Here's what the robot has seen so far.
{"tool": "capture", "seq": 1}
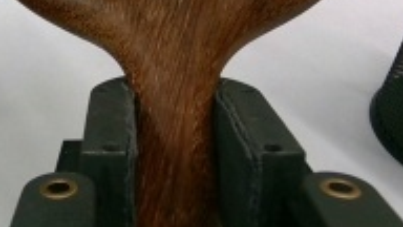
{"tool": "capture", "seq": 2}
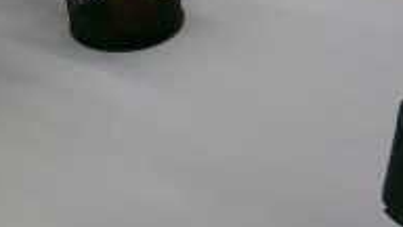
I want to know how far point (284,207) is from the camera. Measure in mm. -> 203
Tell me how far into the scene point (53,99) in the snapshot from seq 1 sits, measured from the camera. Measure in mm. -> 260
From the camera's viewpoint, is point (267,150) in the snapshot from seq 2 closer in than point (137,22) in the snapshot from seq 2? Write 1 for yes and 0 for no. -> 1
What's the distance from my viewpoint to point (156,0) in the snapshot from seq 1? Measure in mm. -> 84
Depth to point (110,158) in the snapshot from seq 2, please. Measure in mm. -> 222
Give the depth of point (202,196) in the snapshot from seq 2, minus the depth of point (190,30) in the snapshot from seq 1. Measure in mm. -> 120
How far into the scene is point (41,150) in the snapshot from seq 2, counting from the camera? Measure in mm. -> 225
